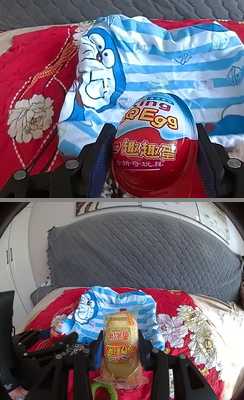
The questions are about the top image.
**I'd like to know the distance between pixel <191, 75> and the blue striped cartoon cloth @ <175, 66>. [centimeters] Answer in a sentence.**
The 3D distance between pixel <191, 75> and the blue striped cartoon cloth @ <175, 66> comes to 3.7 centimeters.

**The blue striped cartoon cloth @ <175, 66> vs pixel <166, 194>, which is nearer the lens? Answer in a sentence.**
In the comparison between the blue striped cartoon cloth @ <175, 66> and pixel <166, 194>, the closer to the camera is pixel <166, 194>.

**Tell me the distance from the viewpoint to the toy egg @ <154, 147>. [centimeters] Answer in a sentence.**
Along the camera's viewing axis, the toy egg @ <154, 147> is 8.7 centimeters out.

